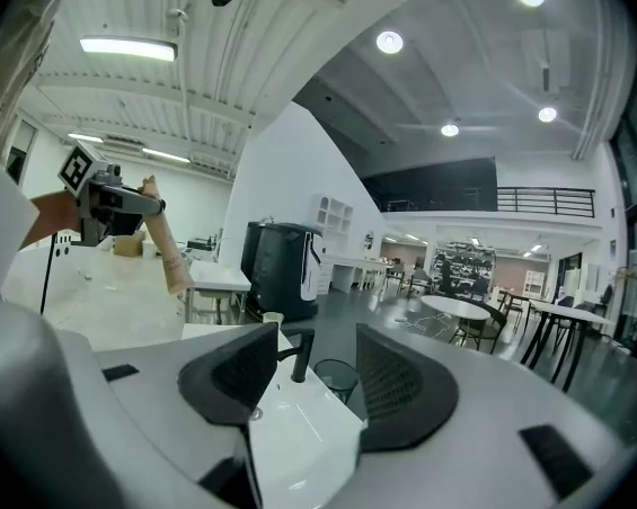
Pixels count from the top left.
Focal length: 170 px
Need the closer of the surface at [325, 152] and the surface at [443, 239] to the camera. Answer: the surface at [325, 152]
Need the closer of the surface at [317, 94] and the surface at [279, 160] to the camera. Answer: the surface at [279, 160]
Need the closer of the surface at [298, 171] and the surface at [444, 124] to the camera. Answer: the surface at [298, 171]
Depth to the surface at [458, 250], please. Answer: approximately 4.71 m
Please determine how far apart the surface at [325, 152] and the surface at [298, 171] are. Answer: approximately 0.93 m
